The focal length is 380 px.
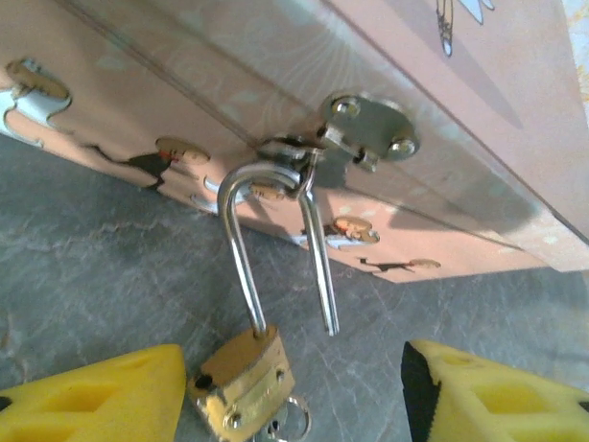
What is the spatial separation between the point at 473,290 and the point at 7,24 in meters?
0.256

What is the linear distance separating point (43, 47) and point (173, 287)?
0.073 meters

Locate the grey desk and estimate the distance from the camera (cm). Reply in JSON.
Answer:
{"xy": [72, 268], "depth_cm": 9.9}

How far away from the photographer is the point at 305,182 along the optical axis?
0.083 meters

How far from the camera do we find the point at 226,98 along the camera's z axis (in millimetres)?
70

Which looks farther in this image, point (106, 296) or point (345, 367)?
point (345, 367)

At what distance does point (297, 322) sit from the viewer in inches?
5.71

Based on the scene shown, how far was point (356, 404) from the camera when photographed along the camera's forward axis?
0.156 meters

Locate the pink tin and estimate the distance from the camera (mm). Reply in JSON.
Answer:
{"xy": [158, 77], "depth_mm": 66}

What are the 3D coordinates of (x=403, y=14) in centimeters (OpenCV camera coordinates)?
(1.9, -3.7, 6.7)

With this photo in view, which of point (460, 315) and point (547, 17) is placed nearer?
point (547, 17)

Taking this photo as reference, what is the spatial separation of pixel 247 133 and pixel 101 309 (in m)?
0.065

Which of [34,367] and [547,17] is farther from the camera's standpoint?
[547,17]

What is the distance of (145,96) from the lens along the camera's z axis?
0.237ft

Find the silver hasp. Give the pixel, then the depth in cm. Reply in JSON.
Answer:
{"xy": [368, 129], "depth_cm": 7.2}

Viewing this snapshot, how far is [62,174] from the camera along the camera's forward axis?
0.103 meters

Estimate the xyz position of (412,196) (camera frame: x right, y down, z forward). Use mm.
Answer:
(30, -6, 96)

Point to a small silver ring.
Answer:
[292, 425]

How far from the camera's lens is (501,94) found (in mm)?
92

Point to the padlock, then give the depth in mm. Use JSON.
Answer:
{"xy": [245, 385], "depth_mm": 104}

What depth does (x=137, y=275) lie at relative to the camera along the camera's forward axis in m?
0.110

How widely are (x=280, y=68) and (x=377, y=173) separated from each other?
0.119 feet
